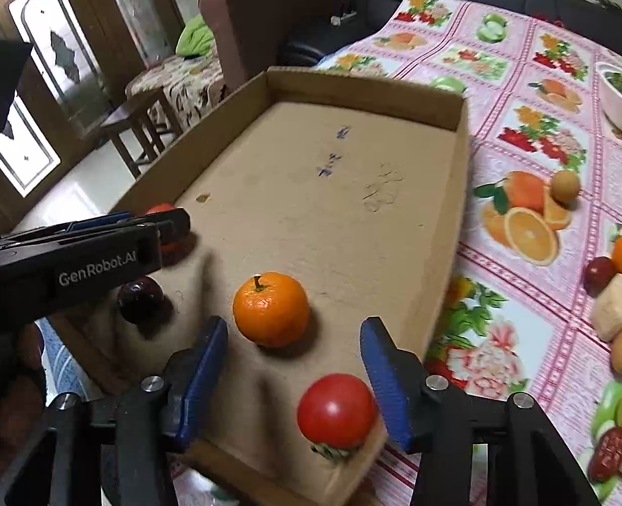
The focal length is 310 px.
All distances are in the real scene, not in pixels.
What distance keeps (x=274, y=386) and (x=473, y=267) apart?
13.1 centimetres

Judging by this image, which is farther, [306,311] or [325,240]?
[325,240]

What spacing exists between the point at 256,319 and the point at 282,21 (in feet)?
4.77

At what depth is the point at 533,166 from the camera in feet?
0.68

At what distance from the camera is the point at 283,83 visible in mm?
290

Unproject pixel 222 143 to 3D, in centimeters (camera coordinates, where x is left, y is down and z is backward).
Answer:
(8.0, -10.0, -26.4)

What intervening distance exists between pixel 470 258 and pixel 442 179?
69 mm

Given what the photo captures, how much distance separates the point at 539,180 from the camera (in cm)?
19.9

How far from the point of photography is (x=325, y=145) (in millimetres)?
247

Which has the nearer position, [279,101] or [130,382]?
[130,382]

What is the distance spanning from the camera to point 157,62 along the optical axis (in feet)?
7.69

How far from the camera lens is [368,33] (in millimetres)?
1187

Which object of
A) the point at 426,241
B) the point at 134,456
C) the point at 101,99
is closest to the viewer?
the point at 134,456

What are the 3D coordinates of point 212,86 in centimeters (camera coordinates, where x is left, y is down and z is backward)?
(49.3, -84.3, -136.5)

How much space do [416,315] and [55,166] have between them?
317.2cm

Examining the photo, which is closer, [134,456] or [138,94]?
[134,456]

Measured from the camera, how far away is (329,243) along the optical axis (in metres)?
0.19

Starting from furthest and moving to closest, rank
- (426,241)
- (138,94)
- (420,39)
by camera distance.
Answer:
1. (138,94)
2. (420,39)
3. (426,241)

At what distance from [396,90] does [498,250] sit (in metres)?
0.17

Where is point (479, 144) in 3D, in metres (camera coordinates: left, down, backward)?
(-0.149, -0.093, -0.233)

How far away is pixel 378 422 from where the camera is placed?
0.346 feet

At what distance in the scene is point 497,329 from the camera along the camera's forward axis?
5.69 inches

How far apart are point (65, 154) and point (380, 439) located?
10.453 ft
